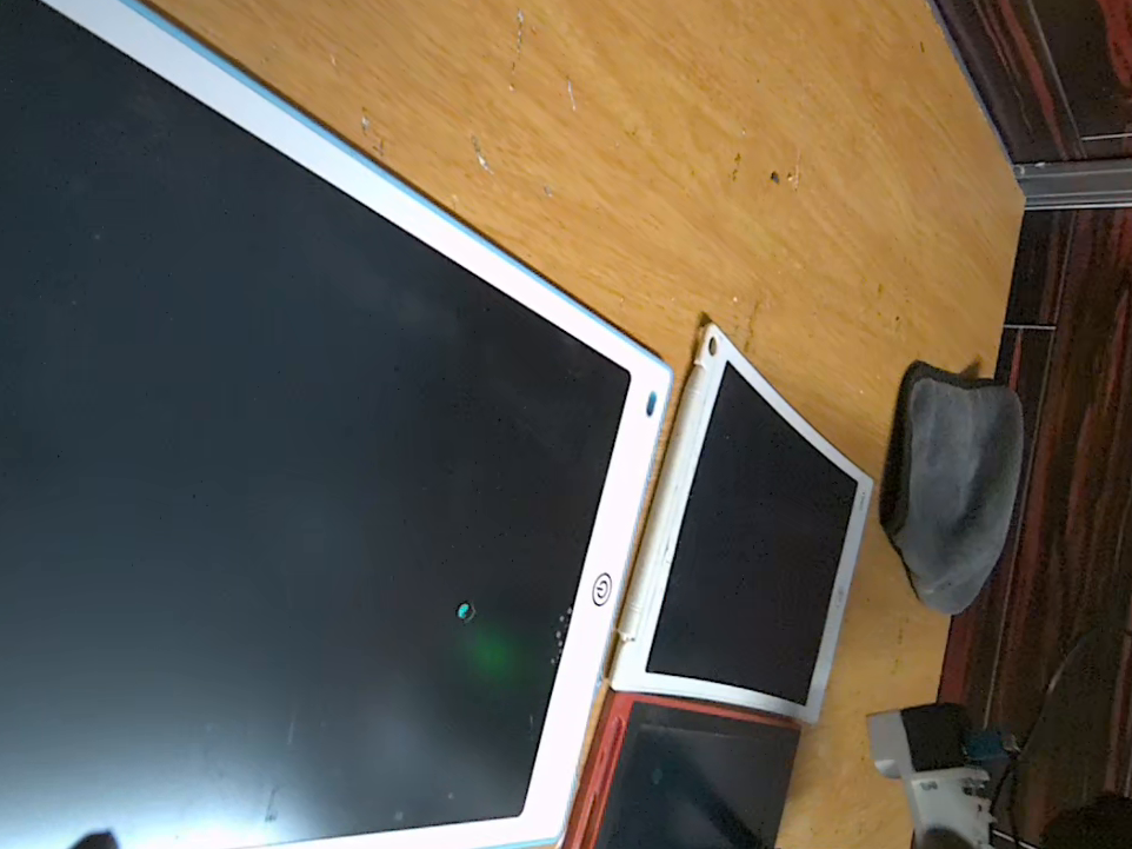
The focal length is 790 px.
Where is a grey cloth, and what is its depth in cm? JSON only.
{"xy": [951, 490], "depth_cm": 61.5}
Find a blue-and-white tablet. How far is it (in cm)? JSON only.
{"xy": [202, 438], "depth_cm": 20.0}
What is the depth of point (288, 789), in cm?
23.1
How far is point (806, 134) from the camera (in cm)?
43.3
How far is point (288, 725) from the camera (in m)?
0.229
